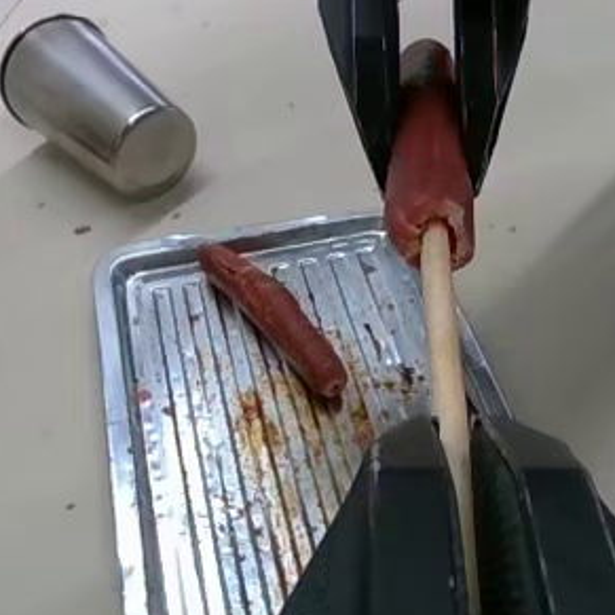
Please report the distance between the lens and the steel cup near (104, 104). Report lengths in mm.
360
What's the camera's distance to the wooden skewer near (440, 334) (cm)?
11.0
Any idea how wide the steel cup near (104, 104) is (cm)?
5.2
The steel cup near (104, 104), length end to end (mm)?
98
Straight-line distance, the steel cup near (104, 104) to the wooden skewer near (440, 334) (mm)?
305
